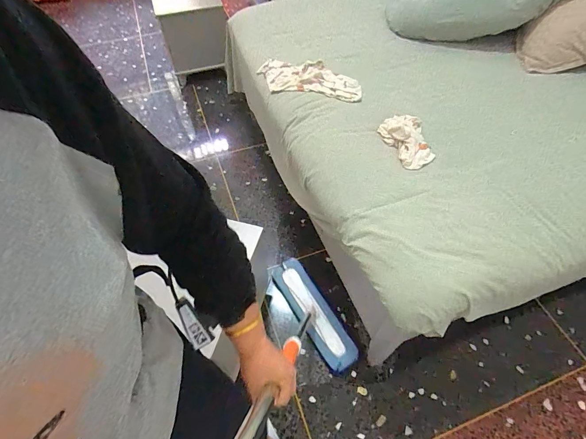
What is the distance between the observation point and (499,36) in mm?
1247

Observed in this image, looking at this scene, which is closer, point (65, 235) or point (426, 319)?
point (65, 235)

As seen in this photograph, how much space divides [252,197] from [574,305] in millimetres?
1354

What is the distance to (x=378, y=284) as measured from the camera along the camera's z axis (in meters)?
0.789

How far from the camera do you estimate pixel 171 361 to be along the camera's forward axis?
1.304ft

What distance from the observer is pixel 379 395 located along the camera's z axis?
41.62 inches

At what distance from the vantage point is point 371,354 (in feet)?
3.671

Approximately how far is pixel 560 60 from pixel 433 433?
4.563 feet

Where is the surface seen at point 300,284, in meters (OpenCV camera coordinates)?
(0.030, 0.255, 1.262)

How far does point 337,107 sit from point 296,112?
0.478 feet

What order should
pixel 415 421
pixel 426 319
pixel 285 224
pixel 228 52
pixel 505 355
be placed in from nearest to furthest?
pixel 426 319 → pixel 415 421 → pixel 505 355 → pixel 285 224 → pixel 228 52

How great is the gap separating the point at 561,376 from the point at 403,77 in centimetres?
120.8

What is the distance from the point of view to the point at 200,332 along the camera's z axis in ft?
1.423

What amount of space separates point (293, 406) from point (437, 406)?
1.528 feet

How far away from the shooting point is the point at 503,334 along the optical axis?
1.163m

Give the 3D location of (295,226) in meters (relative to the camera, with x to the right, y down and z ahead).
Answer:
(0.013, 0.032, 1.430)

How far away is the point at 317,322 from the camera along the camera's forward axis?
1.192 m

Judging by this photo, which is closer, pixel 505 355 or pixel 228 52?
pixel 505 355

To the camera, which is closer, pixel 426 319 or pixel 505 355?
pixel 426 319

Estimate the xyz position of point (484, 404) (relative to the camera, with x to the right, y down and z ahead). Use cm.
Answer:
(62.3, 60.2, 104.7)

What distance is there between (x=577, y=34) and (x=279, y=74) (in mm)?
1076

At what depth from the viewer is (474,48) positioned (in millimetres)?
1258

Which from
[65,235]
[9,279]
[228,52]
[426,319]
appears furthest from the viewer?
[228,52]
